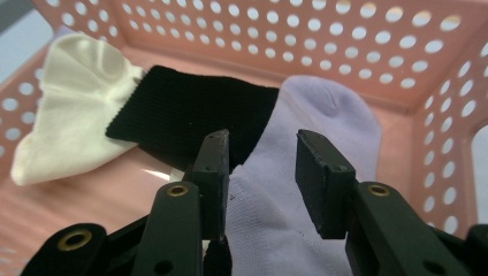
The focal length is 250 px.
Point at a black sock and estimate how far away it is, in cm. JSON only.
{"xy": [190, 117], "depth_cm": 17.0}
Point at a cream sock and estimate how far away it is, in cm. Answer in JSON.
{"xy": [69, 123], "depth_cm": 16.0}
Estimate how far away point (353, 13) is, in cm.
15.5
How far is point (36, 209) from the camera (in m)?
0.168
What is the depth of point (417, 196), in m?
0.151
